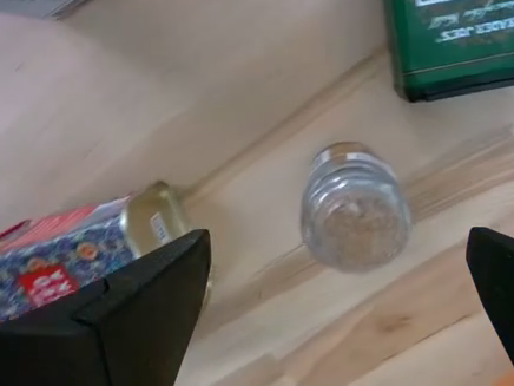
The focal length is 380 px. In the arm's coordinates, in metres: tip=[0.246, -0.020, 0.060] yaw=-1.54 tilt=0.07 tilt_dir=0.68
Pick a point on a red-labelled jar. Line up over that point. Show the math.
Red-labelled jar: pixel (55, 270)
Going straight down, the gripper lands at: (338, 221)
Offset right in the picture ≈ -0.109 m
Offset up in the picture ≈ -0.028 m
Picture right, in the arm's axes = (cos(yaw), sin(yaw)) = (cos(-1.54), sin(-1.54)) = (0.031, -1.000)
Picture up, in the arm's axes = (-sin(yaw), cos(yaw)) = (1.000, 0.031)
Move = offset right × picture right + offset up × picture up = -0.109 × (0.031, -1.000) + (-0.028) × (1.000, 0.031) = (-0.031, 0.108) m
Goal = tip + move = (0.246, -0.020) + (-0.031, 0.108) = (0.215, 0.088) m
Length of the move = √((-0.031)² + 0.108²) = 0.112 m
Lined up before moving (within 0.02 m)? 0.112 ≥ 0.02, so no
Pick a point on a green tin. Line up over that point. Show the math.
Green tin: pixel (479, 14)
Going straight down, the gripper lands at: (338, 221)
Offset right in the picture ≈ 0.047 m
Offset up in the picture ≈ 0.065 m
Picture right, in the arm's axes = (cos(yaw), sin(yaw)) = (cos(-1.54), sin(-1.54)) = (0.031, -1.000)
Picture up, in the arm's axes = (-sin(yaw), cos(yaw)) = (1.000, 0.031)
Move = offset right × picture right + offset up × picture up = 0.047 × (0.031, -1.000) + 0.065 × (1.000, 0.031) = (0.066, -0.045) m
Goal = tip + move = (0.246, -0.020) + (0.066, -0.045) = (0.312, -0.065) m
Length of the move = √(0.066² + (-0.045)²) = 0.080 m
Lined up before moving (within 0.02 m)? 0.080 ≥ 0.02, so no
